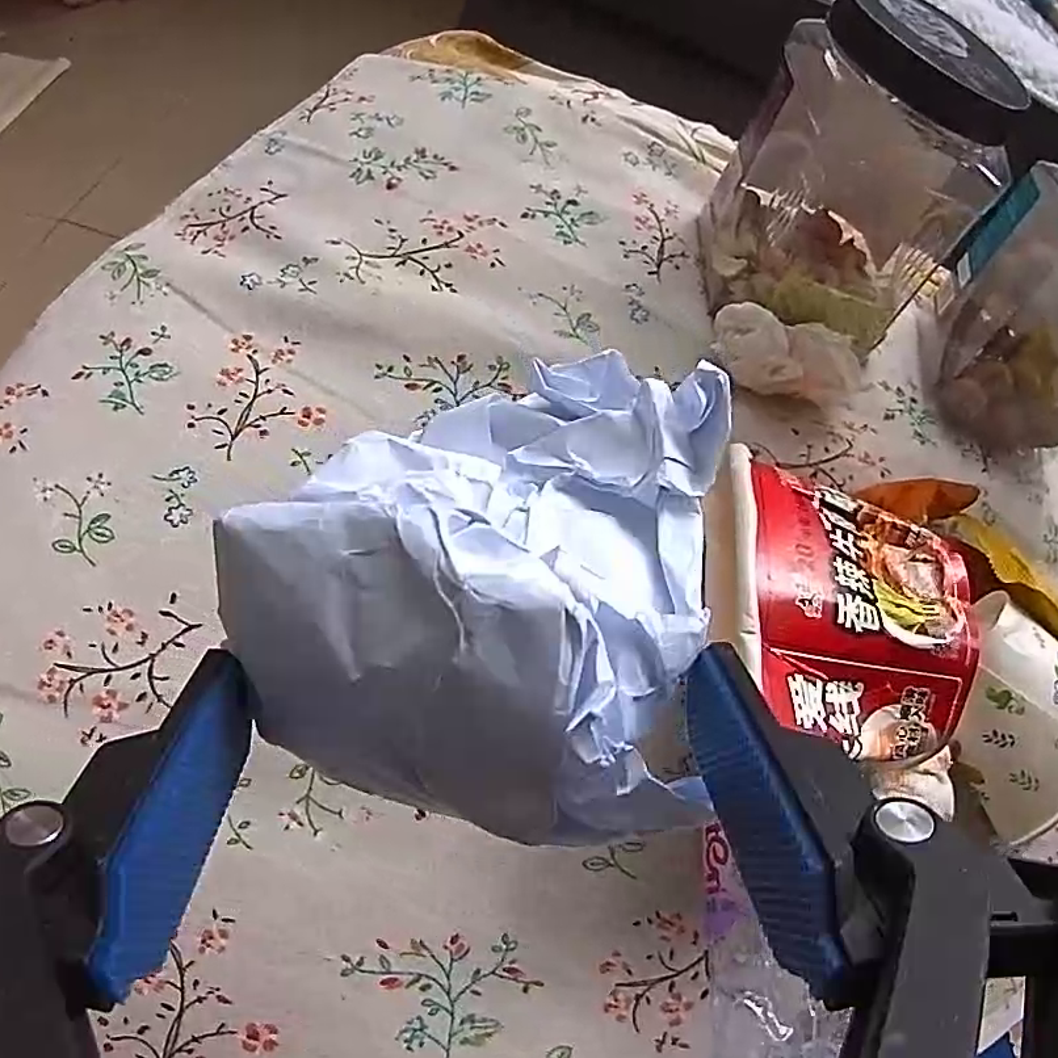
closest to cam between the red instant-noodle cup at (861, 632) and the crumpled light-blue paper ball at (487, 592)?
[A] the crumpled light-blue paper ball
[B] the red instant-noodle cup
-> A
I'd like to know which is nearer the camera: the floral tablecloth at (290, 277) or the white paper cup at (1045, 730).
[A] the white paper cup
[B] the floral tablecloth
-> A
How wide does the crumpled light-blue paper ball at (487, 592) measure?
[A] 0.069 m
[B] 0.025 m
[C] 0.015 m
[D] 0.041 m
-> A
